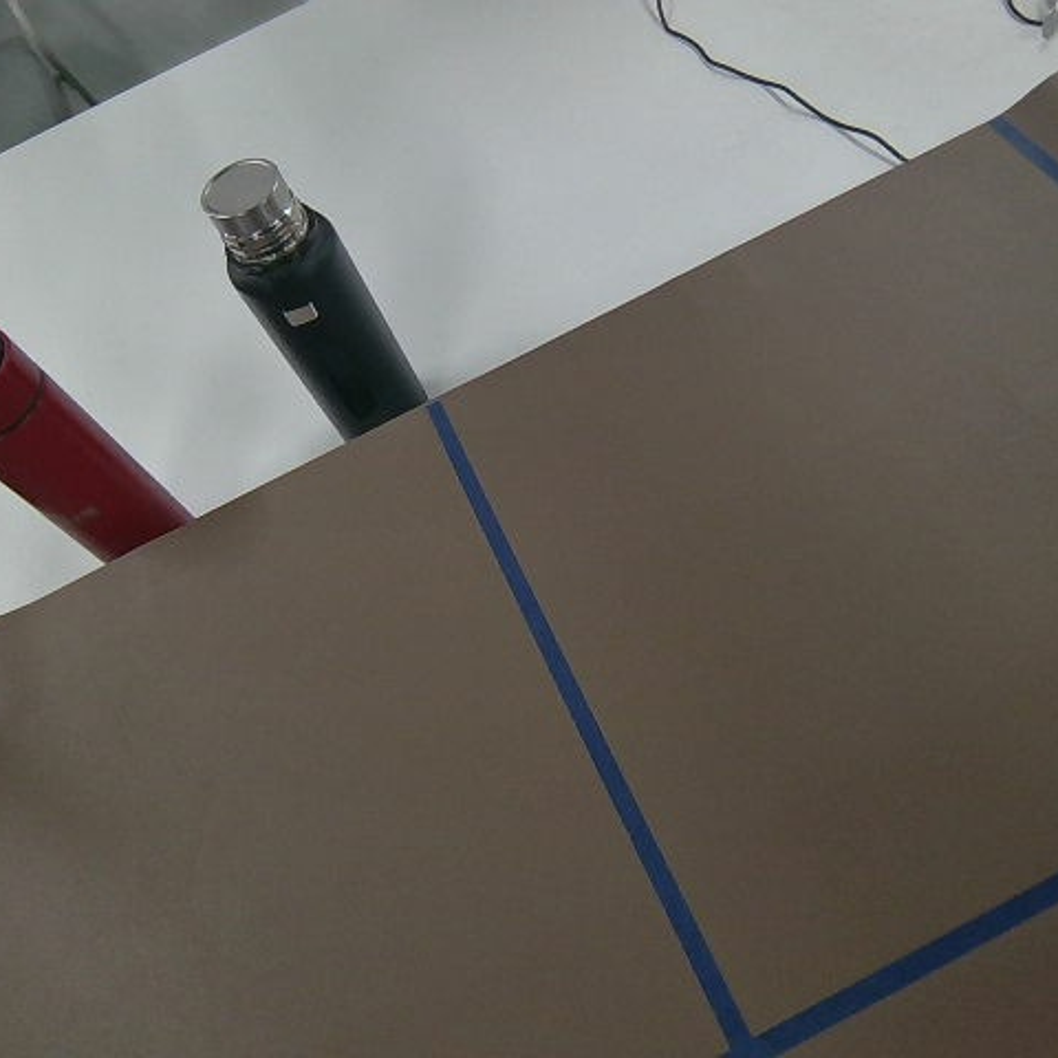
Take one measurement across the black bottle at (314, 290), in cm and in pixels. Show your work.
Real span ≈ 6.4 cm
Edge pixels: (261, 321), (353, 268)
Span in the image = √((353 − 261)² + (321 − 268)²) = 106 px
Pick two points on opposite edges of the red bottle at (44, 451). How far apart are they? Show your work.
Real span ≈ 6.1 cm
Edge pixels: (10, 488), (83, 410)
Span in the image = √((83 − 10)² + (488 − 410)²) = 107 px
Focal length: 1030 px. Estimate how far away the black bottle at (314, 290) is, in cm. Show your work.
Distance = focal length × real span ÷ span in the image = 1030 × 6.4 ÷ 106 = 62.2 cm
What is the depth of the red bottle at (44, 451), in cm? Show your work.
Distance = focal length × real span ÷ span in the image = 1030 × 6.1 ÷ 107 = 58.7 cm
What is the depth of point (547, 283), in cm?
81.1
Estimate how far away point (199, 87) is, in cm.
105.9
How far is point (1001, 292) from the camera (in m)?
0.584
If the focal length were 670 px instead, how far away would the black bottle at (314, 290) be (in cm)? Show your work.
Distance = focal length × real span ÷ span in the image = 670 × 6.4 ÷ 106 = 40.5 cm
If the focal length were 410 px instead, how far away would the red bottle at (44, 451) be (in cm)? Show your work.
Distance = focal length × real span ÷ span in the image = 410 × 6.1 ÷ 107 = 23.4 cm
